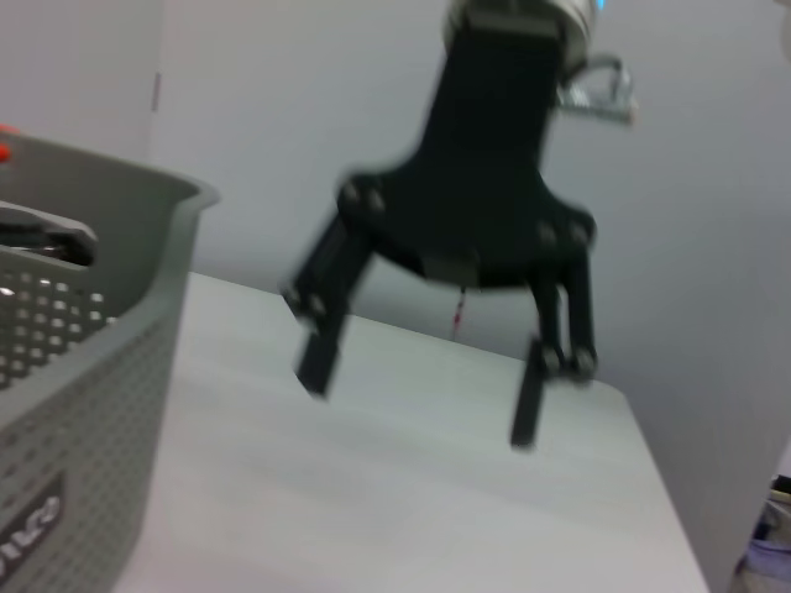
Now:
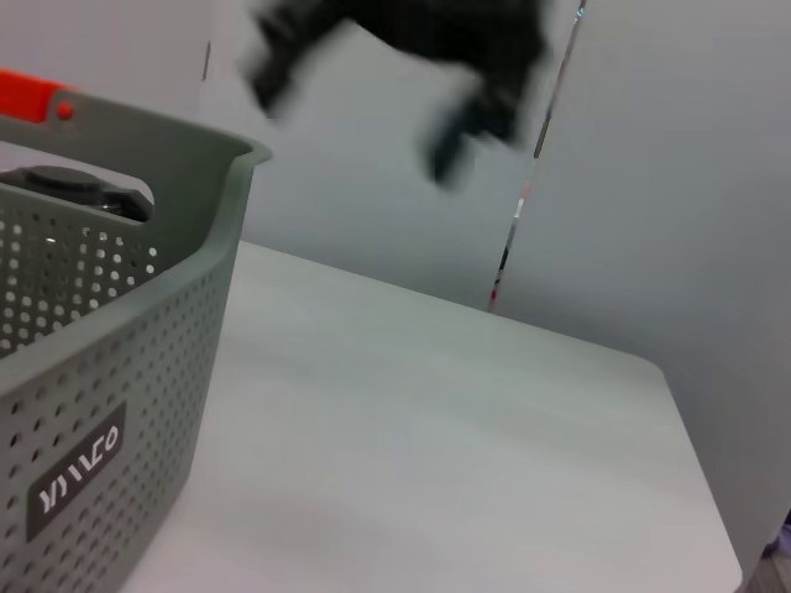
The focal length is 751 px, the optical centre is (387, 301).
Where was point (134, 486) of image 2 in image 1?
[79, 554]
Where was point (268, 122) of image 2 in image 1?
[223, 148]
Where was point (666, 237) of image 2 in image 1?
[623, 259]
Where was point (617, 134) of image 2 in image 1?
[571, 158]
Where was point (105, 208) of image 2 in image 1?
[48, 250]
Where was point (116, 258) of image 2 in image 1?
[59, 305]
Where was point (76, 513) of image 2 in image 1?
[14, 591]
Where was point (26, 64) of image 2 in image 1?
out of view
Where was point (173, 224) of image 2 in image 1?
[119, 268]
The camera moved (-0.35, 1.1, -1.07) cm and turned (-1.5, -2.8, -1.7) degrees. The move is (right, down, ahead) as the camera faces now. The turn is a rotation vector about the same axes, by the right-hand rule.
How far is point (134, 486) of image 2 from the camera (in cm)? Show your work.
Match in image 1: (79, 554)
Lens distortion: small
Corrected for the turn = (79, 554) rotated by (1.5, 2.8, 1.7) degrees = (117, 519)
Parallax in y = 519 − 486 = 33 px
Pixels from centre = 519 − 301 = 218 px
Depth = (focal length × move down − pixels from centre × move ahead) ÷ parallax = (751 × 1.1 − 218 × (-1.07)) ÷ 33 = (826.1 − (-233.26)) ÷ 33 = 1059.36 ÷ 33 = 32.1 cm
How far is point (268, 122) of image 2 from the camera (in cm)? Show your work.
Match in image 1: (223, 148)
Lens distortion: small
Corrected for the turn = (223, 148) rotated by (1.5, 2.8, 1.7) degrees = (265, 125)
Parallax in x = 265 − 268 = -3 px, too small to triangulate
Estimated depth ≈ 89.0 cm
